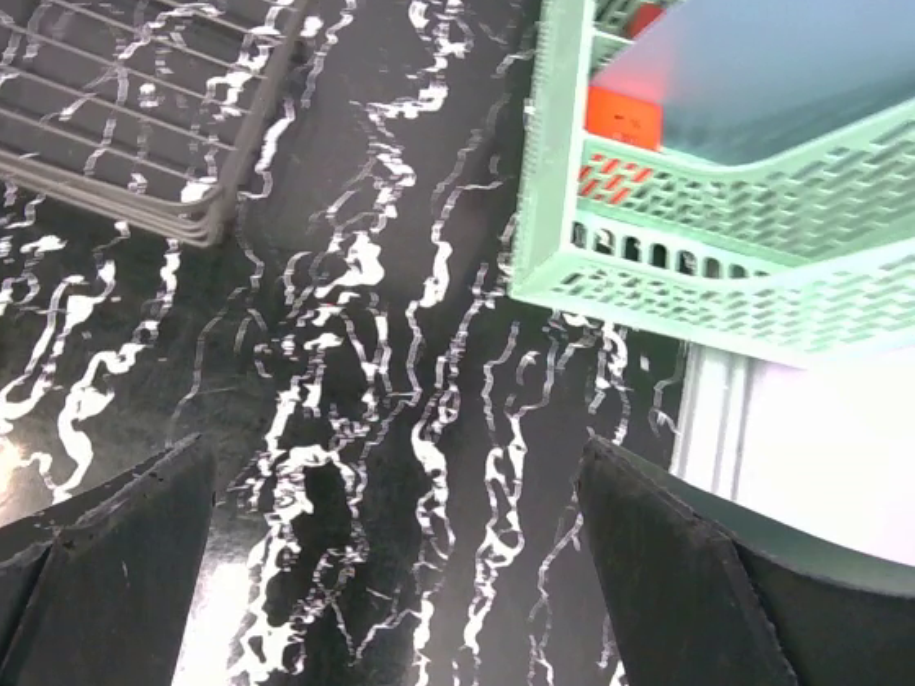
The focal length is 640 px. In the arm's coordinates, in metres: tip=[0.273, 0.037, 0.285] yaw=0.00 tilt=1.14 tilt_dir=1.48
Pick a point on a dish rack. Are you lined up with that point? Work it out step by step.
Dish rack: pixel (115, 92)
Going straight down, the gripper lands at: (312, 506)
Error right in the picture ~ -0.146 m
Error up in the picture ~ 0.280 m
Picture right, in the arm's axes = (cos(yaw), sin(yaw)) = (cos(0.00), sin(0.00)) = (1.000, 0.000)
Picture up, in the arm's axes = (-sin(yaw), cos(yaw)) = (0.000, 1.000)
Move = error right * picture right + error up * picture up = -0.146 * (1.000, 0.000) + 0.280 * (0.000, 1.000) = (-0.146, 0.280) m
New position = tip + move = (0.273, 0.037) + (-0.146, 0.280) = (0.127, 0.317) m
Distance to move = sqrt((-0.146)**2 + 0.280**2) = 0.316 m
Lined up (within 0.02 m)? 0.316 >= 0.02, so no
